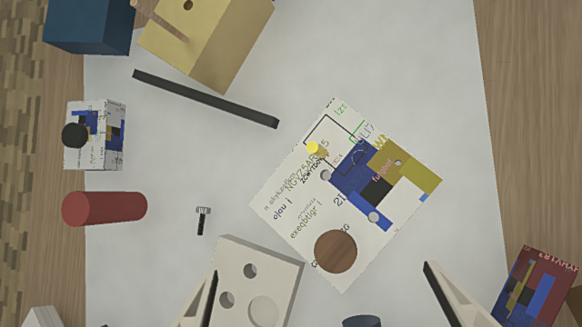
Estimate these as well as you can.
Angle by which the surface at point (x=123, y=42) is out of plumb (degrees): 0
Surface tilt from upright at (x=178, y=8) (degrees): 89
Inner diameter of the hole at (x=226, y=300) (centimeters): 1.5
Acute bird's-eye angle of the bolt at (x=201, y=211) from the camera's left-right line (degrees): 82
